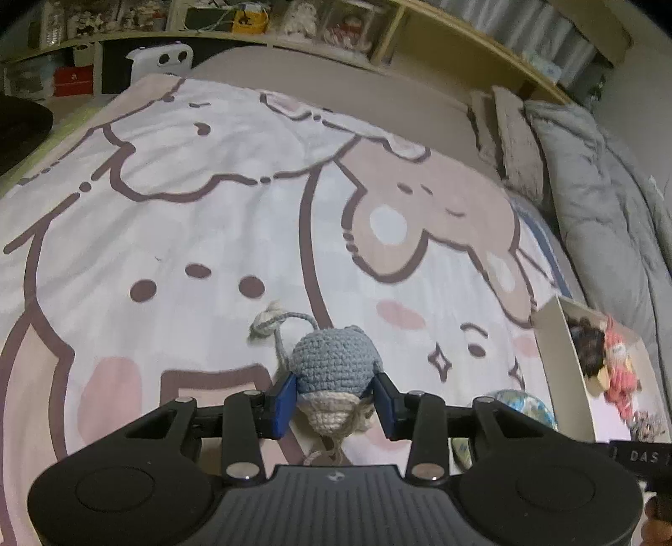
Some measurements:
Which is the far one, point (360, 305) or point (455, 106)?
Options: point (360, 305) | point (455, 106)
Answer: point (455, 106)
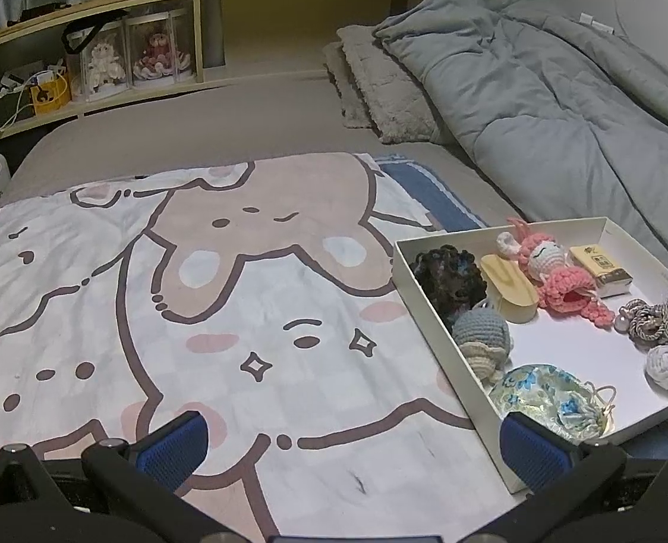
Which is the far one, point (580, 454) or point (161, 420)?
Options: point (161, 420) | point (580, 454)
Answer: point (161, 420)
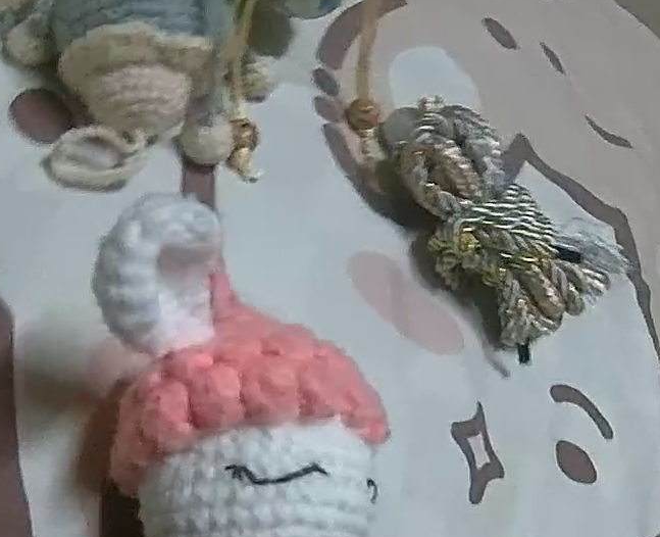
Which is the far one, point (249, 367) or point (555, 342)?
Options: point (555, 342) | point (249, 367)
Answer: point (555, 342)
